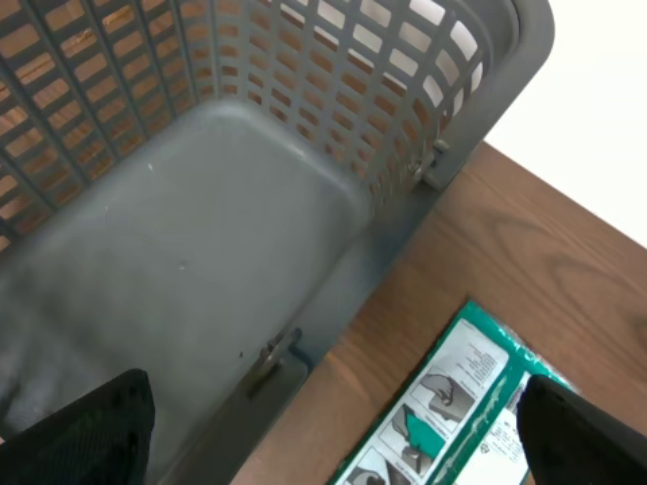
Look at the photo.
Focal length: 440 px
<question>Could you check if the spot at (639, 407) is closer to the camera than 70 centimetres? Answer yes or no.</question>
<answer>Yes.</answer>
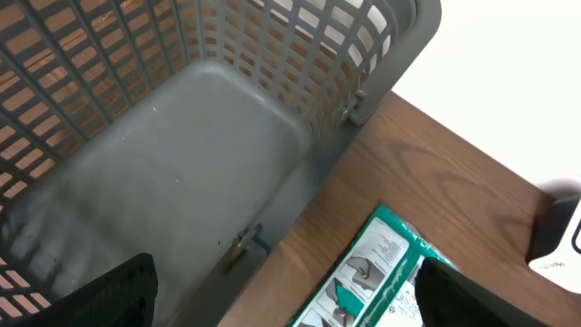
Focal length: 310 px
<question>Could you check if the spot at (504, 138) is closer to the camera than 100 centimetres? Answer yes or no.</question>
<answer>Yes.</answer>
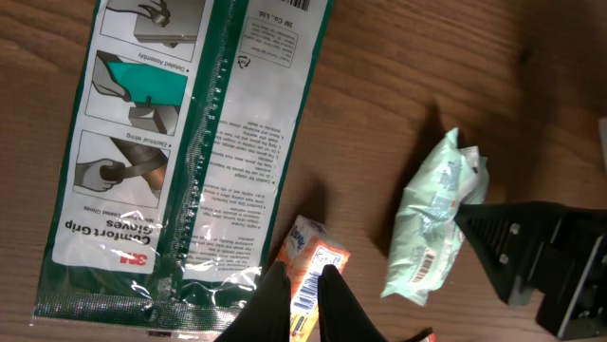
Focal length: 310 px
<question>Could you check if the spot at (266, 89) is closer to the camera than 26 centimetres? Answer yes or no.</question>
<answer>Yes.</answer>
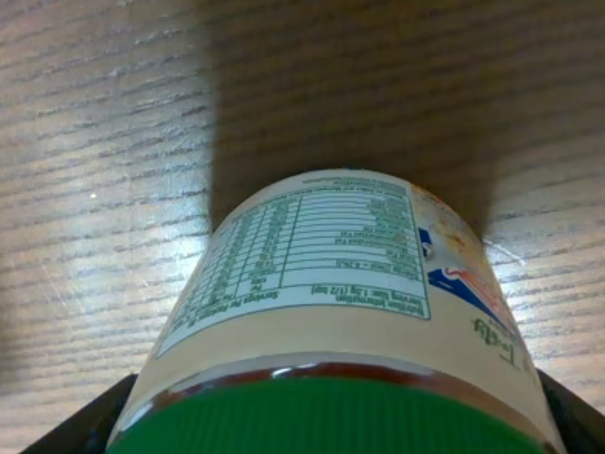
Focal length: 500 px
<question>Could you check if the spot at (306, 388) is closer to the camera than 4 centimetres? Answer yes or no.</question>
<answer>No.</answer>
